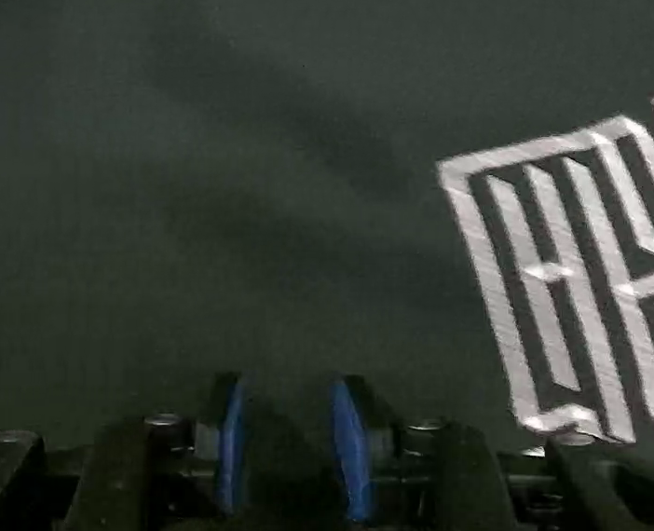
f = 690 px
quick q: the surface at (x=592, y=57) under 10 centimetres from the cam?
no
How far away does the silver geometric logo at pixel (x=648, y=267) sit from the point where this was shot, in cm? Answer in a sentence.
In camera coordinates, the silver geometric logo at pixel (x=648, y=267) has a depth of 16.2 centimetres.
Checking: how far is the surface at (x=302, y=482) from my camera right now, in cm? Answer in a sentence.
The distance from the camera to the surface at (x=302, y=482) is 16.5 centimetres.
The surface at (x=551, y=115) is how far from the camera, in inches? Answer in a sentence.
The range from the camera to the surface at (x=551, y=115) is 7.1 inches.
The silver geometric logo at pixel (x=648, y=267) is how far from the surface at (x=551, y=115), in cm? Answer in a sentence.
The actual distance between the surface at (x=551, y=115) and the silver geometric logo at pixel (x=648, y=267) is close to 5.0 centimetres.
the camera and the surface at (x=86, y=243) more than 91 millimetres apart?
yes
